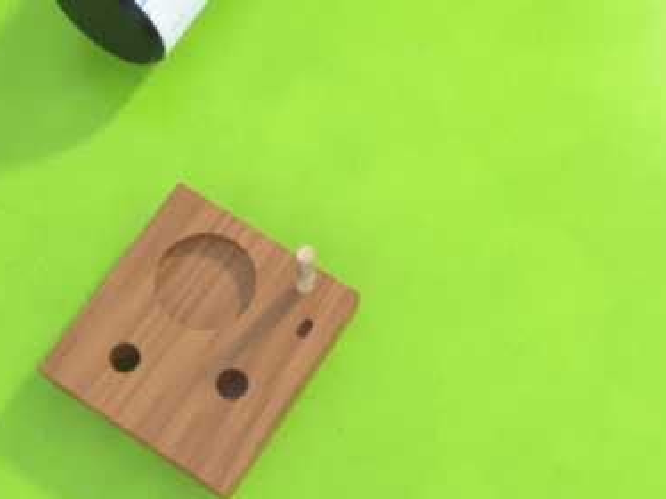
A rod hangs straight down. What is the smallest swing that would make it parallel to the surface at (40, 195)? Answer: approximately 90 degrees
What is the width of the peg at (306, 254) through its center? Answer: approximately 0.3 in
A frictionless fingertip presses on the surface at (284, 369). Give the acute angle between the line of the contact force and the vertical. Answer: approximately 0 degrees
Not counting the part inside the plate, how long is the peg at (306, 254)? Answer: approximately 1.5 in
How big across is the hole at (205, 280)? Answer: approximately 1.8 in
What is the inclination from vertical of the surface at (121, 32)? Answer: approximately 0 degrees
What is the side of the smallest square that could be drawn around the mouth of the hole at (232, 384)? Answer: approximately 0.5 in
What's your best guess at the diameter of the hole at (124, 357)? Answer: approximately 0.5 in
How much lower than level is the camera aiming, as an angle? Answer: approximately 69 degrees
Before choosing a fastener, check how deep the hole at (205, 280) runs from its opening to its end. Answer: approximately 0.3 in
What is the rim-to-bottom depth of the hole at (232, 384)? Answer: approximately 0.6 in
